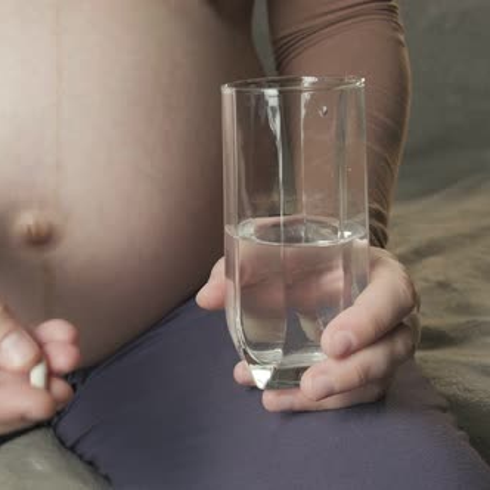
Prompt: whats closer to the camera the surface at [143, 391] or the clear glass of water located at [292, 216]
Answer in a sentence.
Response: Of the surface at [143, 391] and the clear glass of water located at [292, 216], the shallower in depth is the clear glass of water located at [292, 216].

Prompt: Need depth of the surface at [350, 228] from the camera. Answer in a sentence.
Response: Relative to the camera, the surface at [350, 228] sits at a depth of 74.1 cm.

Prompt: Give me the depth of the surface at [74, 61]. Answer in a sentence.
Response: From the viewpoint of this photo, the surface at [74, 61] is 89.0 cm away.

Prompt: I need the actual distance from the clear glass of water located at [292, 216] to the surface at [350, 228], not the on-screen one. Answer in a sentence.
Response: distance from the clear glass of water located at [292, 216] to the surface at [350, 228] is roughly 2.7 cm

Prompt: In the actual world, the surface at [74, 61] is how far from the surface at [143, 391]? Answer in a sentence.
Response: The surface at [74, 61] and the surface at [143, 391] sit about 18.5 cm from each other.

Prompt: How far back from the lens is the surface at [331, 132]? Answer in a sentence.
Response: The estimated depth of the surface at [331, 132] from the camera is 73.5 cm.

